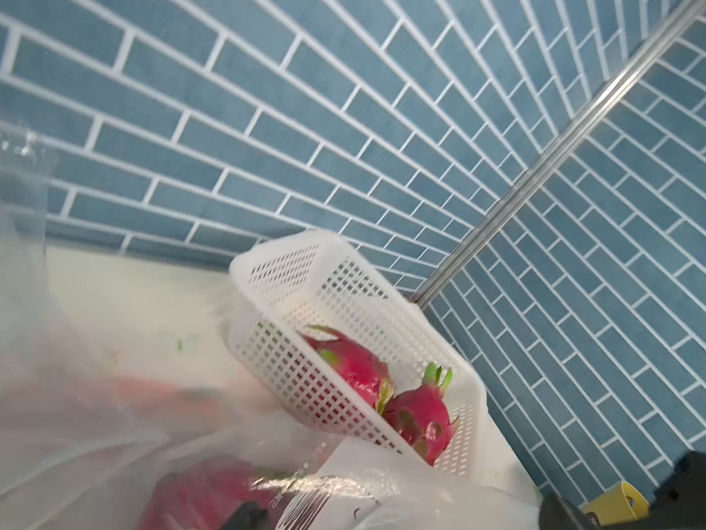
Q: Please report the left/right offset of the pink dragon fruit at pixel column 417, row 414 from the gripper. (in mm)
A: 16 millimeters to the right, approximately.
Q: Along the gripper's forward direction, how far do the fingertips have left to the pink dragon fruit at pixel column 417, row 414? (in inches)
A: The pink dragon fruit at pixel column 417, row 414 is 10.7 inches ahead.
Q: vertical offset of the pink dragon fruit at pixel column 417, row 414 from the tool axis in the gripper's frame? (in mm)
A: The TCP, moving up or down in the gripper's frame to center on the pink dragon fruit at pixel column 417, row 414, needs to go 234 millimeters down.
